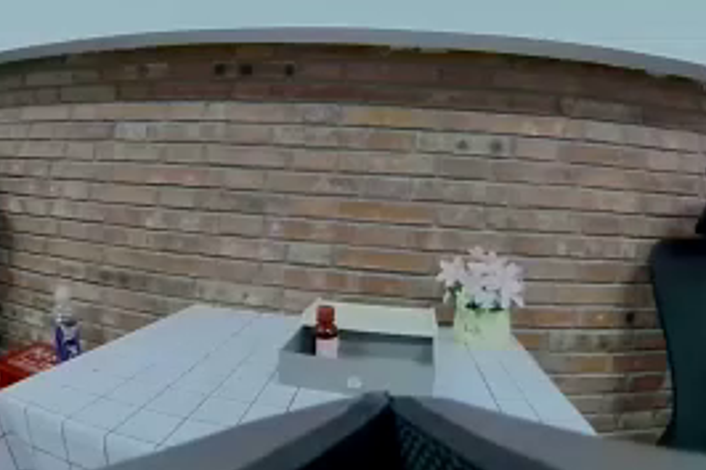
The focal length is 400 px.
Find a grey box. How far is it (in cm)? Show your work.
Position in the image: (396, 365)
Edges: (280, 358), (434, 367)
Span in the image = sqrt((434 - 280)^2 + (367 - 358)^2) = 154 px
Real span: about 23.0 cm
Depth = focal length * real span / span in the image = 400 * 23.0 / 154 = 59.7 cm
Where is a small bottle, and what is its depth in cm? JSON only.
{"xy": [325, 312], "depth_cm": 64.9}
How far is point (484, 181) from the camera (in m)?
0.95
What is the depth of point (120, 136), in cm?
102.2
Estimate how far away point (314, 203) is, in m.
0.98
